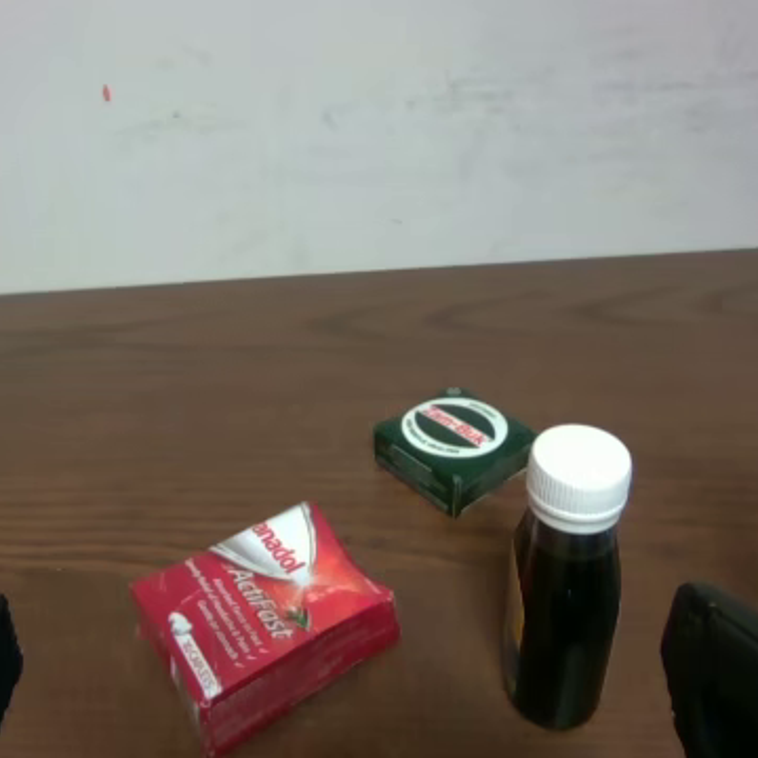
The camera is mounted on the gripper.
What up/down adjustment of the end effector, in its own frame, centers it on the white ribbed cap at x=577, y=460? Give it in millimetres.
down: 41
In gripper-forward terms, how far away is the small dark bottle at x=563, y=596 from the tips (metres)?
0.095
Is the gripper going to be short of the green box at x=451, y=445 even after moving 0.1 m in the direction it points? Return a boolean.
True
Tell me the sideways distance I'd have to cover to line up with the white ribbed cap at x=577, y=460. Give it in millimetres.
right: 78
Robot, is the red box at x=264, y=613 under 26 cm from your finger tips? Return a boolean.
True
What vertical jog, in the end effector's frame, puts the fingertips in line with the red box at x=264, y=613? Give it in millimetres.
down: 124
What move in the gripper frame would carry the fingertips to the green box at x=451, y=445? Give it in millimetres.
right: 67; down: 115; forward: 235
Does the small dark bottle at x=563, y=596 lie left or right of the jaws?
right
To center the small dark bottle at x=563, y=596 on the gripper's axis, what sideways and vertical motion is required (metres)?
right: 0.077; down: 0.086
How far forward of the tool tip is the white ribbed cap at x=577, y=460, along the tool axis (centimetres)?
10.5
